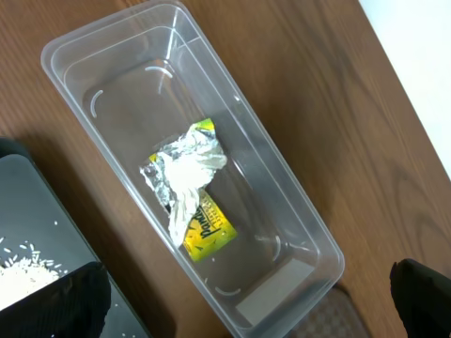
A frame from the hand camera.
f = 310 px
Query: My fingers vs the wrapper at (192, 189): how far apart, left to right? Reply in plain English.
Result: The lateral move that lines the hand up with the wrapper at (192, 189) is 5.7 centimetres left.
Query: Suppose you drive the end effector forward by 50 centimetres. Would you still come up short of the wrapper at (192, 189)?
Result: no
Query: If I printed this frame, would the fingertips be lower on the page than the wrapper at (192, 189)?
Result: Yes.
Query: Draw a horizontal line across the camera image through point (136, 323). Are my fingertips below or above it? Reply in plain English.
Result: The fingertips appear above point (136, 323) in the camera image.
